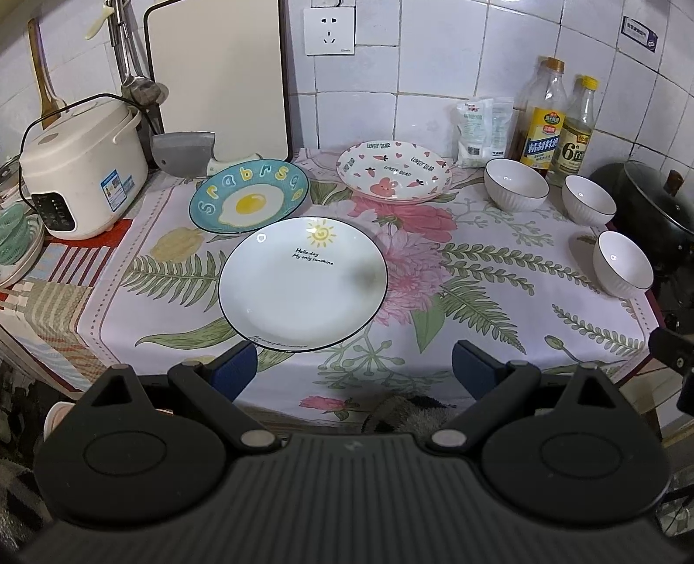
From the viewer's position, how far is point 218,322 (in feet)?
1.247

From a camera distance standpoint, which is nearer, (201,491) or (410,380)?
(201,491)

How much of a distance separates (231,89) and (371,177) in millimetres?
305

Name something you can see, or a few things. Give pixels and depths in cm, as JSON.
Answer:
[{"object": "cutting board", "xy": [218, 81], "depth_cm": 47.5}, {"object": "rice cooker", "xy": [81, 173], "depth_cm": 38.0}, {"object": "white sun plate", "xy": [302, 283], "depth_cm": 41.4}, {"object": "pink rabbit plate", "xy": [393, 171], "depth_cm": 56.5}, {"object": "blue egg plate", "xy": [249, 197], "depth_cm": 52.4}]

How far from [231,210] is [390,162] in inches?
11.97

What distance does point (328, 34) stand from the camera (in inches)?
17.23

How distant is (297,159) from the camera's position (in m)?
0.600

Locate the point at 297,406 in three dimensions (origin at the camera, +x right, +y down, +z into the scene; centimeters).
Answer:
(-6.7, 16.8, 41.4)

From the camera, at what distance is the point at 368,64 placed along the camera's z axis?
0.485m

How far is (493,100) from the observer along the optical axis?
496 mm

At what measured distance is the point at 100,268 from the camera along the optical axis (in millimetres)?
437

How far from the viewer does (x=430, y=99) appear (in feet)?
1.737

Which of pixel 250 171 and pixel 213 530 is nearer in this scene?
pixel 213 530

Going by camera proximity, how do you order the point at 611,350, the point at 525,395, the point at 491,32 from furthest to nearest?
the point at 491,32
the point at 611,350
the point at 525,395

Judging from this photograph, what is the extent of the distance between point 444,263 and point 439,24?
0.413 meters

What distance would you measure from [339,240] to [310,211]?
0.097 m

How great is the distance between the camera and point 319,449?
0.059 m

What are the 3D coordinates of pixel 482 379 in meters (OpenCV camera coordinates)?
(0.050, 0.037, 0.110)
